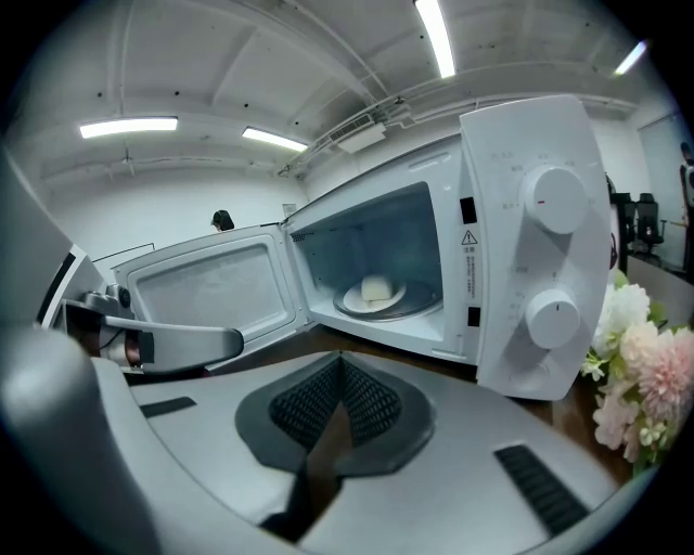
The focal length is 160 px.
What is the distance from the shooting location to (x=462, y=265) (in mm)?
139

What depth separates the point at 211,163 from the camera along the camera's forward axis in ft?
8.05

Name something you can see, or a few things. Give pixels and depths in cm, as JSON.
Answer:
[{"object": "pale bun", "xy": [375, 289], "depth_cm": 31.3}]

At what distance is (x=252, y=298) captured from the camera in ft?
1.01

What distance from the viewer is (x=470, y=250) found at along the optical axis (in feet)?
0.43

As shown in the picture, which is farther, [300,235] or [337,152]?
[337,152]

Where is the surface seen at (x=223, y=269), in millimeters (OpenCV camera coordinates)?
(-235, -9, 275)

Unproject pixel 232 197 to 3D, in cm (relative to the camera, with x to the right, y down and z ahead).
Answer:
(-243.5, -164.5, 294.3)

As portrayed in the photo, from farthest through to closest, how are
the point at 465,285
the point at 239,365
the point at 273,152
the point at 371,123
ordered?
the point at 273,152, the point at 371,123, the point at 239,365, the point at 465,285

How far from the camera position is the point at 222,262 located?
27.3cm

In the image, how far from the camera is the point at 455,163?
0.374 ft

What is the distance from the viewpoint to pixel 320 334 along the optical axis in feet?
1.14

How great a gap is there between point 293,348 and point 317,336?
0.06 metres

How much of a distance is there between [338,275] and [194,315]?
348 millimetres

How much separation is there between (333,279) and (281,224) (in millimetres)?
191

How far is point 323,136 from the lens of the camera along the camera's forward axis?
107.48 inches

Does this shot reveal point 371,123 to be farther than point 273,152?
No

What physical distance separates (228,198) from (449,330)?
13.508 ft
